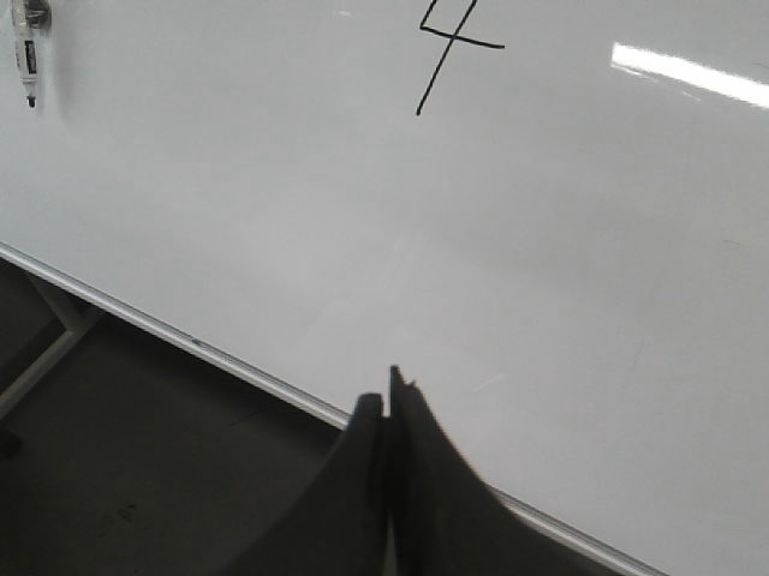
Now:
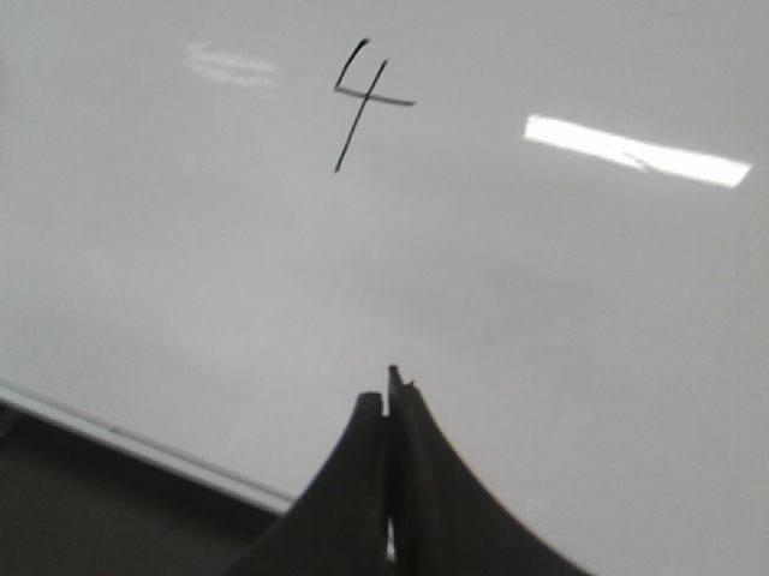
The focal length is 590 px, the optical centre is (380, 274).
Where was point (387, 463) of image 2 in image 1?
on the gripper
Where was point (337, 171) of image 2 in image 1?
[419, 109]
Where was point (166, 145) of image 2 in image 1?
[250, 74]
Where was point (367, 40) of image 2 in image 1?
out of view
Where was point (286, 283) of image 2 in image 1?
[359, 220]
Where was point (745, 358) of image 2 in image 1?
out of view
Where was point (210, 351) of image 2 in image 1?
[285, 277]
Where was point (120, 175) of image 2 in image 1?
[206, 101]
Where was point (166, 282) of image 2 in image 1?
[246, 209]
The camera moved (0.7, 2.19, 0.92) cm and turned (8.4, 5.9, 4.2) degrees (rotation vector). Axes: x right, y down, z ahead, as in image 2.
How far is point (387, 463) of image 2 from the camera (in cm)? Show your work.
Match in image 1: it moves with the camera, so can't triangulate
Depth by eye ~ 8.8 cm
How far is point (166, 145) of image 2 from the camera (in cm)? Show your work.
Match in image 1: (250, 74)
Lens distortion: small
With the camera's turn undone = (250, 74) rotated by (-8.4, -5.9, -4.2) degrees = (179, 174)
Disparity in y = 174 - 145 = 29 px
Pixels from centre = 174 - 274 = -100 px
Depth = (focal length * move down - pixels from centre * move ahead) / disparity = (590 * 2.19 - (-100) * 0.92) / 29 = (1292.1 - (-92)) / 29 = 1384.1 / 29 = 47.7 cm
